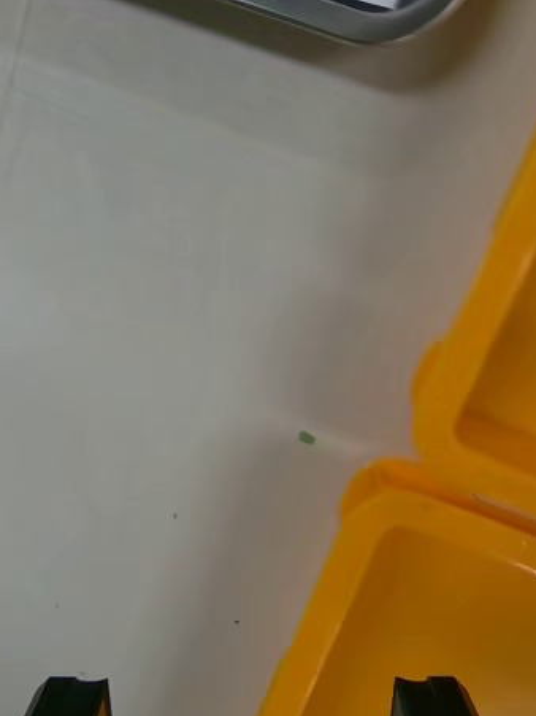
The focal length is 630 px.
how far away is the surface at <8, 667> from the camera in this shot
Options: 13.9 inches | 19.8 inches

13.9 inches

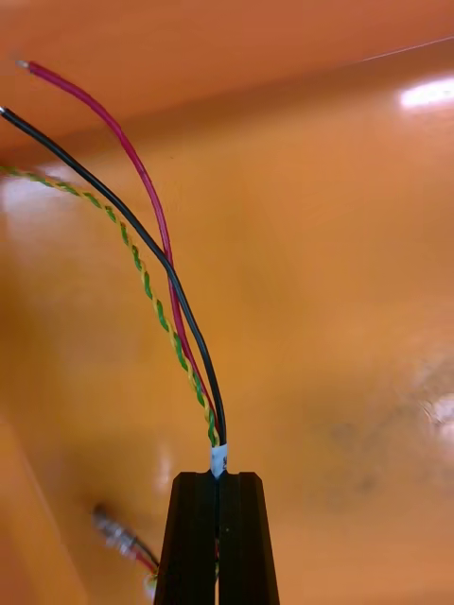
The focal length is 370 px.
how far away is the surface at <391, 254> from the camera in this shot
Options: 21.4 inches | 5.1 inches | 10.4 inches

5.1 inches

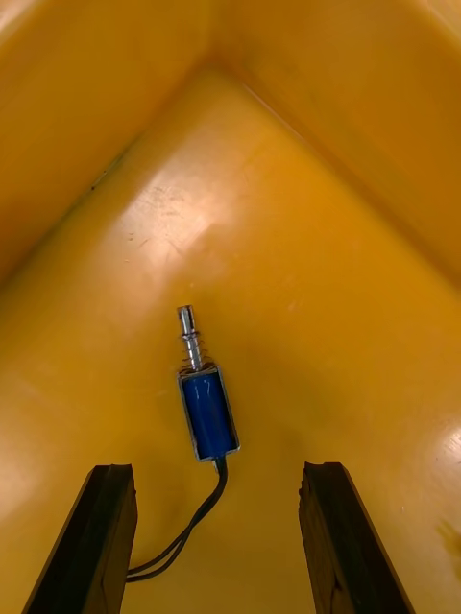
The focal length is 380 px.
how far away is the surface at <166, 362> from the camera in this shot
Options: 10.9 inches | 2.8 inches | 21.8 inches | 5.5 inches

5.5 inches

